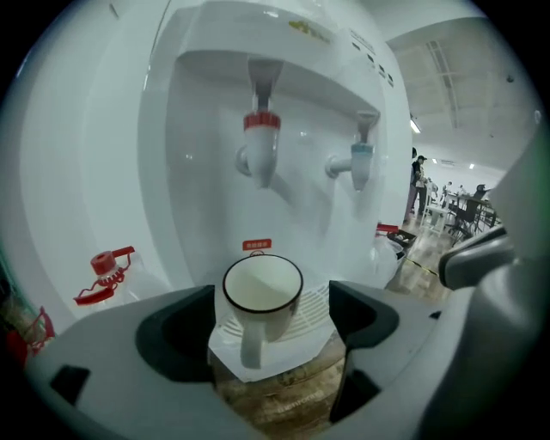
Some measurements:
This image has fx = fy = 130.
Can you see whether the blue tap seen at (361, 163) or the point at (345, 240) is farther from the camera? The point at (345, 240)
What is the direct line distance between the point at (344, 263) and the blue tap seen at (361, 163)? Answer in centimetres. Approx. 16.7 centimeters
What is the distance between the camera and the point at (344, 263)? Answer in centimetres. Approx. 20.5 centimeters
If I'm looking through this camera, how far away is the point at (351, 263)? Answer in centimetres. Approx. 21.0 centimeters
